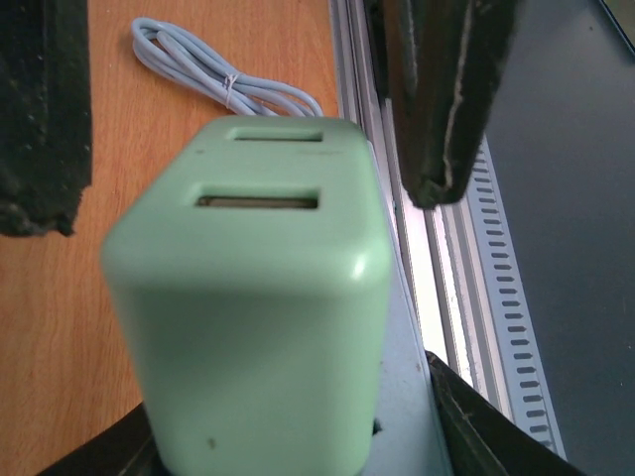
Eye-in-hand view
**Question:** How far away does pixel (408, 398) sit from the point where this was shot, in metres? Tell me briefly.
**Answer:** From the lens, pixel (408, 398) is about 0.07 metres away.

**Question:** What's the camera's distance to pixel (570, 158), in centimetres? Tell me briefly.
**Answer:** In this image, the depth of pixel (570, 158) is roughly 43 centimetres.

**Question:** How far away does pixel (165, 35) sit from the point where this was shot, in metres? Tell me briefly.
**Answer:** The camera sees pixel (165, 35) at a depth of 0.31 metres.

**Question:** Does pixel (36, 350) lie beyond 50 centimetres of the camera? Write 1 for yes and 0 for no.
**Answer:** 0

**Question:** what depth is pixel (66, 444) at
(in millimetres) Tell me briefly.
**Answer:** Pixel (66, 444) is at a depth of 217 millimetres.

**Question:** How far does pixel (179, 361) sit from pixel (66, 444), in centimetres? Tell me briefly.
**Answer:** Going straight from pixel (66, 444) to pixel (179, 361) covers 24 centimetres.

